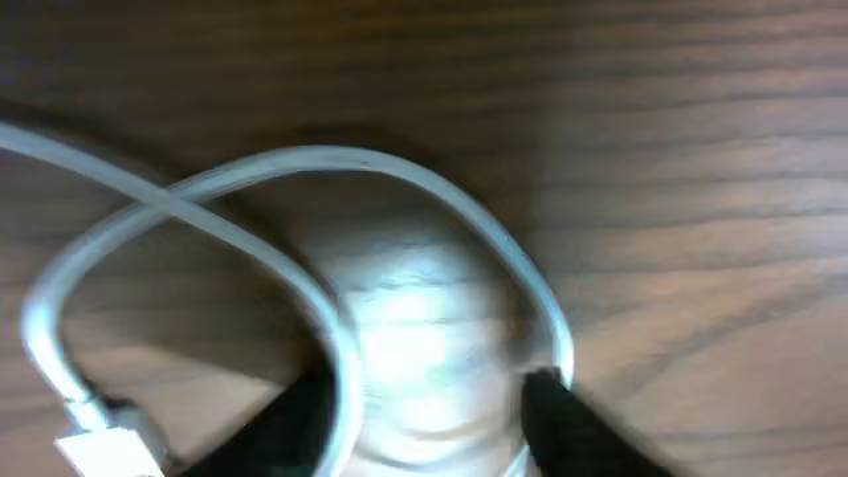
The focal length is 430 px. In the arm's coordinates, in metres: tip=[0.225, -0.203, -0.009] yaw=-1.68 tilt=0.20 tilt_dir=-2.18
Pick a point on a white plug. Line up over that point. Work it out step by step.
White plug: at (119, 451)
Spot straight below the gripper: (420, 378)
Offset right in the image ≈ -0.066 m
Offset up in the image ≈ -0.009 m
Image right, in the arm's axes = (cos(yaw), sin(yaw)) = (cos(-1.68), sin(-1.68)) = (-0.109, -0.994)
Image up, in the arm's axes = (-sin(yaw), cos(yaw)) = (0.994, -0.109)
Move = offset right × image right + offset up × image up = -0.066 × (-0.109, -0.994) + (-0.009) × (0.994, -0.109) = (-0.002, 0.067) m
Goal = tip + move = (0.225, -0.203) + (-0.002, 0.067) = (0.223, -0.136) m
Length of the move = √((-0.002)² + 0.067²) = 0.067 m
Already lined up (within 0.02 m)? 0.067 ≥ 0.02, so no
